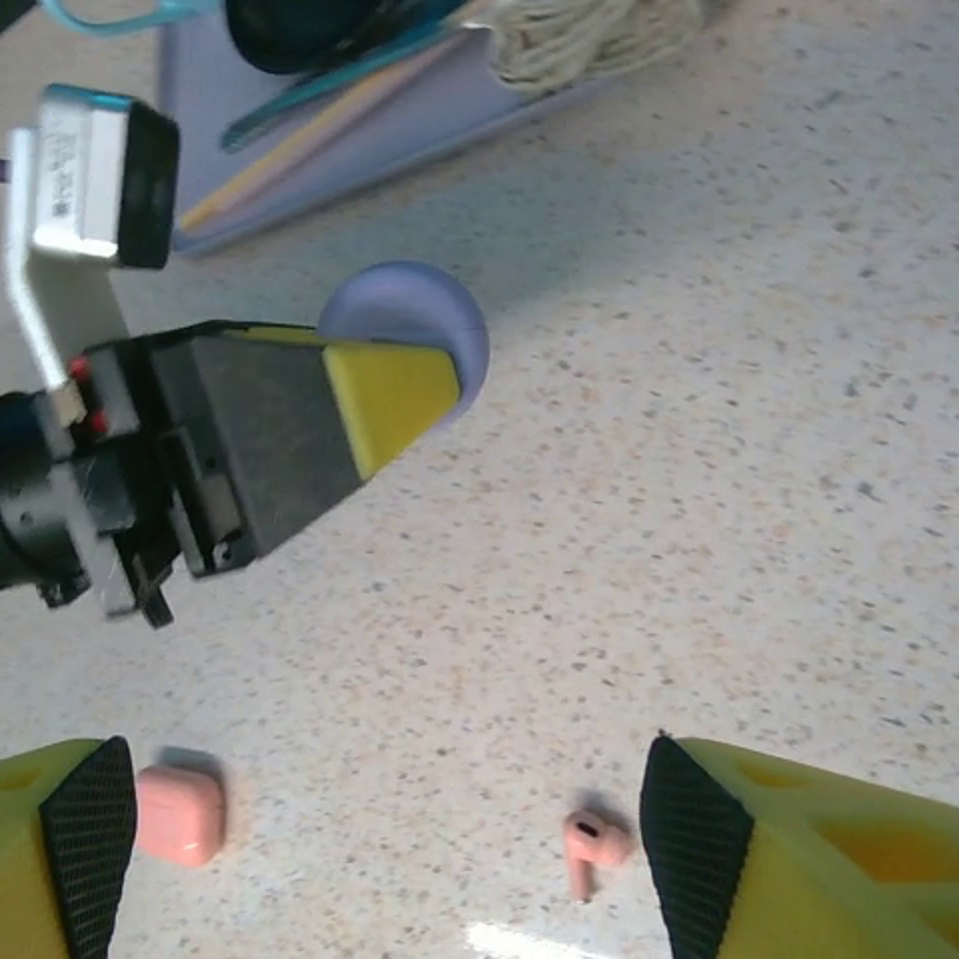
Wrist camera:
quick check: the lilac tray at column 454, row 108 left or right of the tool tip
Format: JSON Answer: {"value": "right"}
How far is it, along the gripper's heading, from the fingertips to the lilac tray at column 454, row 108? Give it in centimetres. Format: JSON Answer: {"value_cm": 31.1}
